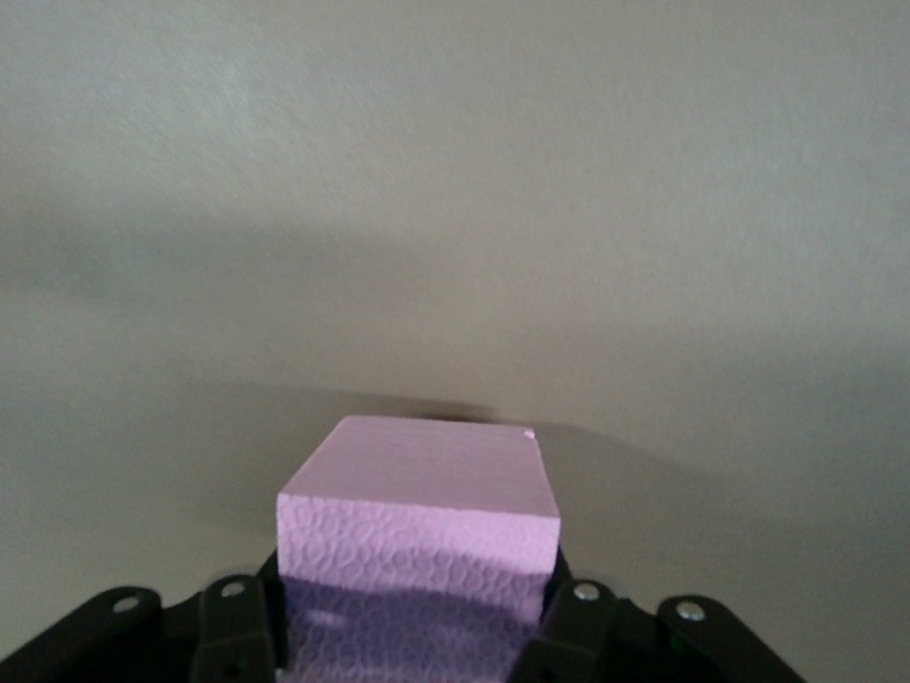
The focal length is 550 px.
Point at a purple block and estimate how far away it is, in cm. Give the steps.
Location: (418, 525)
Edges: (279, 549), (556, 549)
Size in pixels = 556 - 279 = 277 px
Real size: about 5.8 cm
Distance = focal length * real size / size in pixels = 550 * 5.8 / 277 = 11.5 cm
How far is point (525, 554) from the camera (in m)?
0.114
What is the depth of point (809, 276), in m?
0.184
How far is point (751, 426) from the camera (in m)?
0.196
